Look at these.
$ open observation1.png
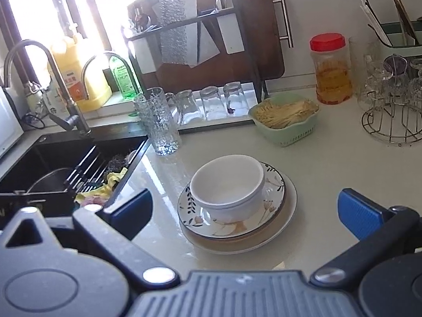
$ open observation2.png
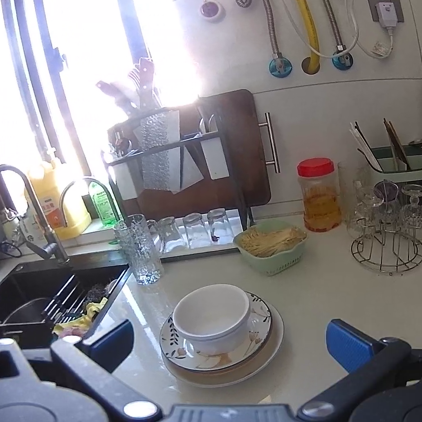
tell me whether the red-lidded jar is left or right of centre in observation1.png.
right
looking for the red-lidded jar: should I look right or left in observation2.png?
right
